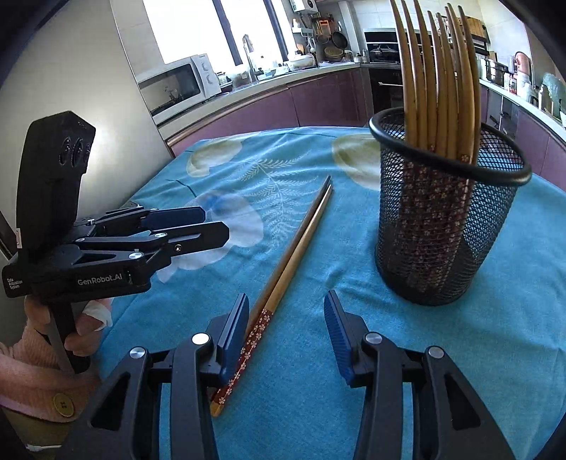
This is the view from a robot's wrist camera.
<question>Please determine how far apart the surface at (281, 344) and the microwave located at (177, 85) are. Roughly is fine.</question>
<answer>990 mm</answer>
<question>Camera-to-microwave located at (177, 85) range? Roughly is fine.</question>
<answer>637 mm</answer>
<question>Is the surface at (309, 75) in front of the surface at (394, 127), as seen from the camera? Reply YES or NO.</question>
<answer>NO</answer>
<question>If I'm looking through this camera, how far away is the surface at (282, 249)? Roughly is fine.</question>
<answer>176 mm</answer>
<question>Is distance camera to the surface at (408, 312) smaller than 60 mm? Reply YES or NO.</question>
<answer>NO</answer>
